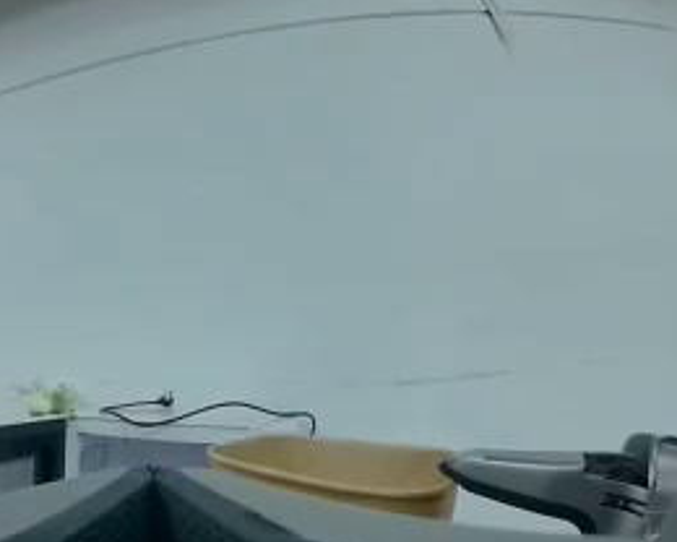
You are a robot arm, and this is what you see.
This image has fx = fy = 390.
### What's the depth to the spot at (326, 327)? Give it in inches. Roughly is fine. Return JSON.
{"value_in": 42}

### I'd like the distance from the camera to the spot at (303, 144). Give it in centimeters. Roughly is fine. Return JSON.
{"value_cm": 119}

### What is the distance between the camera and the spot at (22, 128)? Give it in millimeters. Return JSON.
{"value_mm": 1137}

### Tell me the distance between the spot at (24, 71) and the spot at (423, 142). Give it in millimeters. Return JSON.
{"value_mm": 1629}

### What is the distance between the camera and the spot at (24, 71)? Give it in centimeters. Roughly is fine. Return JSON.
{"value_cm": 121}

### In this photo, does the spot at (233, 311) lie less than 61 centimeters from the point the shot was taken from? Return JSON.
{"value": false}

